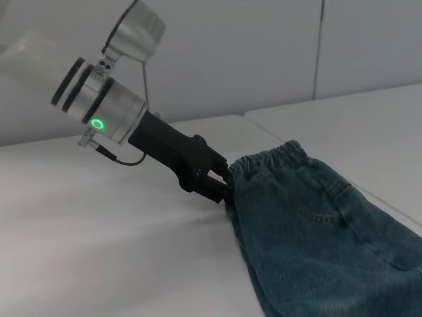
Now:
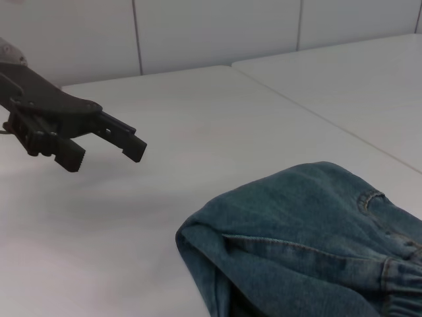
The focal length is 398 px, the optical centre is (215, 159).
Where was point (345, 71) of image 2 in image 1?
[366, 123]
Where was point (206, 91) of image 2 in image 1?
[216, 144]
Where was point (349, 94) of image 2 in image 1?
[373, 150]
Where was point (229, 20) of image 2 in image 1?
[242, 68]
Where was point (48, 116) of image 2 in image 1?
moved
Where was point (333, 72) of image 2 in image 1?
[354, 125]
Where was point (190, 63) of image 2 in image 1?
[200, 113]
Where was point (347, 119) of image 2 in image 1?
[372, 182]
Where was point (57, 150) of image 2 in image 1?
moved
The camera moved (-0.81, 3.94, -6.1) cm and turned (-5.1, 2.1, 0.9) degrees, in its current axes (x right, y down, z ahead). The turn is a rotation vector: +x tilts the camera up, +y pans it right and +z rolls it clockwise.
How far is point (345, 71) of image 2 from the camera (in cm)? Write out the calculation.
Same point in image 1: (366, 123)
Lens distortion: small
Without the rotation = (366, 123) rotated by (5.1, -2.1, -0.9) degrees = (350, 85)
Parallax in y = 85 - 71 = 14 px
Pixels from centre = 85 - 159 = -74 px
Depth = (focal length × move down - pixels from centre × move ahead) / parallax = (398 × 3.94 - (-74) × (-6.1)) / 14 = (1568.12 - 451.4) / 14 = 1116.72 / 14 = 79.8 cm
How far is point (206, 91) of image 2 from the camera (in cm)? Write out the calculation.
Same point in image 1: (216, 144)
Lens distortion: small
Without the rotation = (216, 144) rotated by (5.1, -2.1, -0.9) degrees = (201, 108)
Parallax in y = 108 - 91 = 17 px
Pixels from centre = 108 - 159 = -51 px
Depth = (focal length × move down - pixels from centre × move ahead) / parallax = (398 × 3.94 - (-51) × (-6.1)) / 17 = (1568.12 - 311.1) / 17 = 1257.02 / 17 = 73.9 cm
